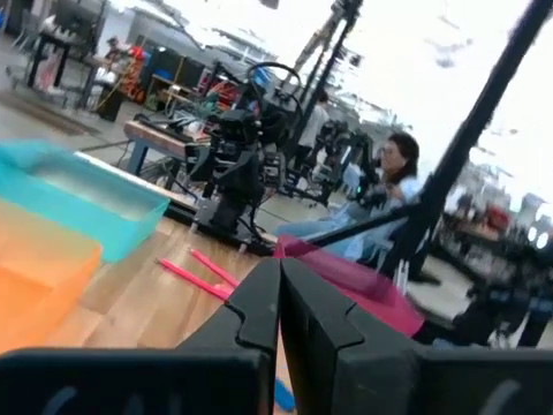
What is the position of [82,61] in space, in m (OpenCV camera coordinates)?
(-2.370, -1.780, 4.383)

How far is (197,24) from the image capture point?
160.75 inches

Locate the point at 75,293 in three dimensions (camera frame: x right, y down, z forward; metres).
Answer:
(-0.202, 0.086, 0.359)

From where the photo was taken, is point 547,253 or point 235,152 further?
point 547,253

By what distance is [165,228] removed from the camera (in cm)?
69.2

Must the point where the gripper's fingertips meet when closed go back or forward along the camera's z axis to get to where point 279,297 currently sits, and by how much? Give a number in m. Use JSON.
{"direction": "back", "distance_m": 0.028}

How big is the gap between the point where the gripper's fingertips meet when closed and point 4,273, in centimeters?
39.8

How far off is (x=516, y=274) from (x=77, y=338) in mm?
828

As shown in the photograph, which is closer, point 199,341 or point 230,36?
point 199,341

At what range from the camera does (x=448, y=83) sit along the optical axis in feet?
13.139

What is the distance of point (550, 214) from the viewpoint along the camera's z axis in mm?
3758

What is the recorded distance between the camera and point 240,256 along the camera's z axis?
0.735 m

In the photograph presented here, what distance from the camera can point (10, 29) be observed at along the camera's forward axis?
4461 millimetres

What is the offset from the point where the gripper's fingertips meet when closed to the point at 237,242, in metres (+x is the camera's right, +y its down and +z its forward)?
(-0.083, 0.053, 0.659)

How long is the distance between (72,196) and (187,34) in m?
4.145

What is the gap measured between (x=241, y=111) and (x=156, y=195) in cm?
22.6

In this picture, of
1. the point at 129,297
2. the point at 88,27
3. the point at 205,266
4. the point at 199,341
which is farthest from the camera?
the point at 88,27

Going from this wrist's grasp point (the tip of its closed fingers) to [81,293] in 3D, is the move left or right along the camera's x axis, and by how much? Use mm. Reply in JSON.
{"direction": "left", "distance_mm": 224}

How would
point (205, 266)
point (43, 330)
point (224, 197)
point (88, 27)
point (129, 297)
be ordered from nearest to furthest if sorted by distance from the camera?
point (43, 330) < point (129, 297) < point (205, 266) < point (224, 197) < point (88, 27)

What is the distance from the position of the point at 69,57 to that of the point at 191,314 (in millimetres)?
4998

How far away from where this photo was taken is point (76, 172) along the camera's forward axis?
2.283 feet

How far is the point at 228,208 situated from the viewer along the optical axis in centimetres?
78.1

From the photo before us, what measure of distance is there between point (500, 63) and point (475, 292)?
1.545 ft

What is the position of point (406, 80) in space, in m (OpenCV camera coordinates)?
(1.366, -1.351, 4.061)

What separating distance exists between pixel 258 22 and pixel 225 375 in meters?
4.379

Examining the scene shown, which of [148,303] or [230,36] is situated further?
[230,36]

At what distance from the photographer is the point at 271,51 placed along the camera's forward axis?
398.4 centimetres
